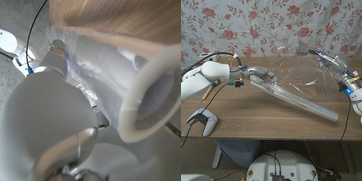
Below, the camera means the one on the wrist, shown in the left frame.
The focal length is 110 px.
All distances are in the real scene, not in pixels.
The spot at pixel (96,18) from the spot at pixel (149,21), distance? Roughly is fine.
16 cm
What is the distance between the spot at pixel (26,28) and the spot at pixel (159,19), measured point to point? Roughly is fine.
88 cm
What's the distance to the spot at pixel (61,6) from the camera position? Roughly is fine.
39 cm
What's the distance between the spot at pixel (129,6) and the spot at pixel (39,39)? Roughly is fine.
78 cm
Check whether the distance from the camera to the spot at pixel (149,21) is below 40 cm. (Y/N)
Y
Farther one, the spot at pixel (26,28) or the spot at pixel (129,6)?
The spot at pixel (26,28)
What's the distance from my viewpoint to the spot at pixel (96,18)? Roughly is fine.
33 cm
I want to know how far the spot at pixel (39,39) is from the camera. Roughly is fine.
86 cm
